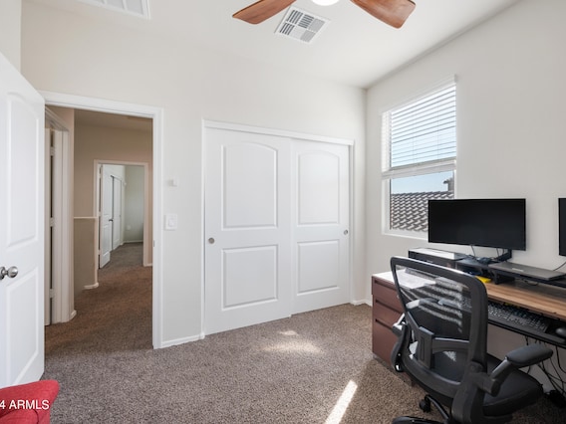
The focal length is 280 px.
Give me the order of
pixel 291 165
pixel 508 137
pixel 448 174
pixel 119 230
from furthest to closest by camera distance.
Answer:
pixel 119 230 → pixel 291 165 → pixel 448 174 → pixel 508 137

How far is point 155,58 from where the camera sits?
252cm

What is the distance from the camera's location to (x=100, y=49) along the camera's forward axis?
2.34m

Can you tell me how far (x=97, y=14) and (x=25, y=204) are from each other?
1584 millimetres

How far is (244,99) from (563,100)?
2.51m

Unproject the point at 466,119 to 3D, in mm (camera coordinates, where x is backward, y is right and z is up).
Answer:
(-2305, 1574, 787)

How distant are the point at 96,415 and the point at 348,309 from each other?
2485 millimetres

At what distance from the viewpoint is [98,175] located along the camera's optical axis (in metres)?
5.03

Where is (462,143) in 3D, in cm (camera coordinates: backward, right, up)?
(-234, 156, 59)

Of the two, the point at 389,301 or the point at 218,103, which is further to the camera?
the point at 218,103

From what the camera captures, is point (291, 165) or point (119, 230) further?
point (119, 230)

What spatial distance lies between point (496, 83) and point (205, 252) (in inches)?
112

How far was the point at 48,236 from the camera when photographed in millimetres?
2973

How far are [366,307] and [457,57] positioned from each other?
2.77 m

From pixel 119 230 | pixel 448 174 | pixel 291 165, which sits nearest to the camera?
pixel 448 174

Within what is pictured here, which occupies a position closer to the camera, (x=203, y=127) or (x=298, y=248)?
(x=203, y=127)

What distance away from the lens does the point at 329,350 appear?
2.39 m

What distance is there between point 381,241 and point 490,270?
147cm

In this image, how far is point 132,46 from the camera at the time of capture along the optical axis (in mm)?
2438

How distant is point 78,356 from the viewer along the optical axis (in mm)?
2362

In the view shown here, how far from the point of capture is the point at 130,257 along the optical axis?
265 inches

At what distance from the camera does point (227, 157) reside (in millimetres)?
2836

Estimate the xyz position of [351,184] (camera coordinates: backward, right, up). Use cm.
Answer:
(-347, 87, 34)
